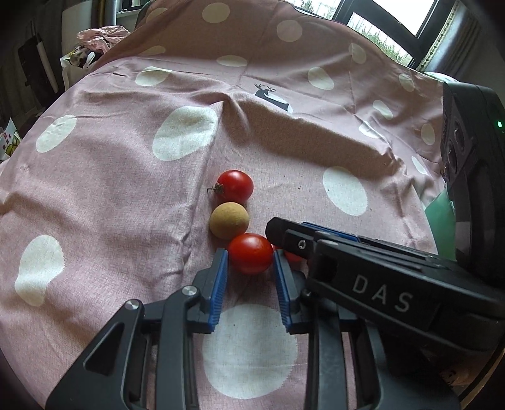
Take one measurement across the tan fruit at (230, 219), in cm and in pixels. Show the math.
Real size ≈ 2.9 cm
Edge pixels: (210, 231), (246, 210)
Size in pixels = √((246 - 210)² + (231 - 210)²) = 42 px
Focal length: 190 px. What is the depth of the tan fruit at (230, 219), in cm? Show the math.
Distance from the camera = focal length · real size / size in pixels = 190 · 2.9 / 42 = 13.1 cm
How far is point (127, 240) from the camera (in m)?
0.105
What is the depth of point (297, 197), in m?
0.182
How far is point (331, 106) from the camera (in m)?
0.316
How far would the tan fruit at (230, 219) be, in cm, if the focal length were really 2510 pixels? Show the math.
Distance from the camera = focal length · real size / size in pixels = 2510 · 2.9 / 42 = 173.3 cm
